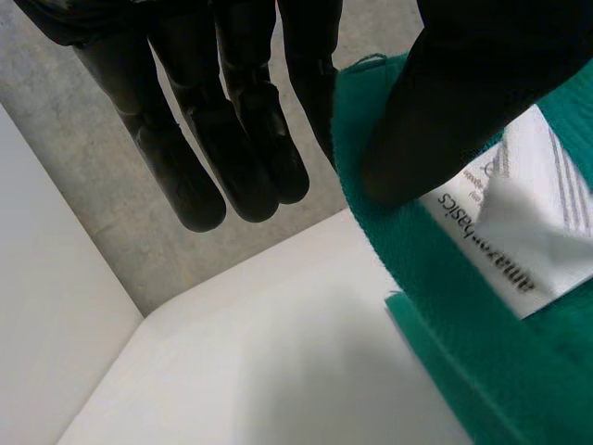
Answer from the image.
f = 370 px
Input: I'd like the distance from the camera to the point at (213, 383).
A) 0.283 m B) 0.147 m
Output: A) 0.283 m
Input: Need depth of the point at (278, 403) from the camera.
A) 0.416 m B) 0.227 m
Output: B) 0.227 m
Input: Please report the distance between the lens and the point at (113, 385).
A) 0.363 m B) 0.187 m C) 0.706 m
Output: A) 0.363 m
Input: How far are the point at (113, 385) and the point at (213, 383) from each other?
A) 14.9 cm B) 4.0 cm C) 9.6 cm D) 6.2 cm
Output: A) 14.9 cm
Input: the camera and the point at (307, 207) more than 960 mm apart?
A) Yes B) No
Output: B) No
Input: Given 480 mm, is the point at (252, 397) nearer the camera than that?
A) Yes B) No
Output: A) Yes
